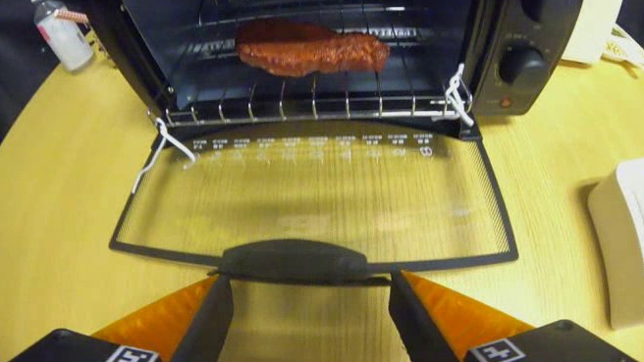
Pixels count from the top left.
(1) How far away does the counter seen at (61,228) sit from the point where this was shot? Round it. Tell me briefly.
Solution: 25 centimetres from the camera.
(2) What's the depth of the small bottle seen at (63,36) in this frame? Round it. Tell me briefly.
Solution: Estimated at 32 centimetres.
(3) Tell me how far into the scene the surface at (60,232) sits, measured from the camera. Round it. Tell me briefly.
Solution: Roughly 25 centimetres.
(4) Distance from camera to the surface at (567,225): does it exceed 10 centimetres?
Solution: Yes.
(5) Compare the surface at (188,325) with the surface at (171,234): which one is closer to the camera? Tell me briefly.
Solution: Going with the surface at (188,325).
(6) What is the Euclidean distance between the counter seen at (61,228) and the small bottle seen at (63,36)? Round it. Answer in a sentence.
Solution: I'd say 34 centimetres.
(7) Camera distance of the surface at (521,71)? Round it. Tell me briefly.
Solution: Maybe 18 centimetres.
